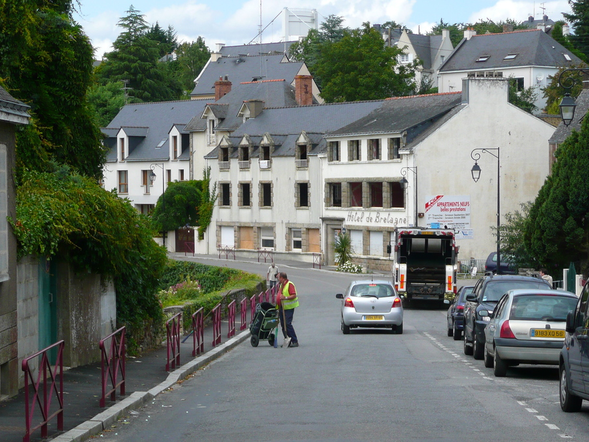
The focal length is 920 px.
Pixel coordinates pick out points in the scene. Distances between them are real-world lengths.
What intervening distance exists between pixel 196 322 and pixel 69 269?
4115 mm

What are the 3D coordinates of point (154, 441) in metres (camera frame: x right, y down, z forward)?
(-1.53, 2.41, 10.01)

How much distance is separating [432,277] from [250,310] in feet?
26.0

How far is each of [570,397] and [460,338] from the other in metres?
13.1

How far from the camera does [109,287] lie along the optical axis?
18339 millimetres

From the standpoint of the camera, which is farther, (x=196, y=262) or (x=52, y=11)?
(x=196, y=262)

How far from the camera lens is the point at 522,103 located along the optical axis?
74.9 m

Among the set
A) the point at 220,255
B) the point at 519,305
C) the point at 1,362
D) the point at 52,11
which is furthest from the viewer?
the point at 220,255

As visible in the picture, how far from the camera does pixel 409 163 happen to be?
54.5m

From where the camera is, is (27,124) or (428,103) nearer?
(27,124)

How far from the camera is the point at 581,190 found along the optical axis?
36.8 meters

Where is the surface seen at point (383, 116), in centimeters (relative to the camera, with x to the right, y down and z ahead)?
(583, -688, 6017)

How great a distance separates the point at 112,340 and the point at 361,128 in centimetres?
4701

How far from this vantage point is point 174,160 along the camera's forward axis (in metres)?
75.2

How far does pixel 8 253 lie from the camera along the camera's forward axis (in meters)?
13.1

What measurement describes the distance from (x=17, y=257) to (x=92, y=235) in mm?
2163

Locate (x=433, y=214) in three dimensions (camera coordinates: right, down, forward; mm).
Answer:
(8336, -392, 54883)

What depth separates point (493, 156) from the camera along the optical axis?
55.6 m

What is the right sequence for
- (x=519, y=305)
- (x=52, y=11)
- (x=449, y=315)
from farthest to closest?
(x=449, y=315)
(x=52, y=11)
(x=519, y=305)

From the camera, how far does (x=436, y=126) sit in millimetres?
54382

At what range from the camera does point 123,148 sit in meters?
79.0

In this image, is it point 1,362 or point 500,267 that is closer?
point 1,362

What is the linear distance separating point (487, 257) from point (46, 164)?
130ft
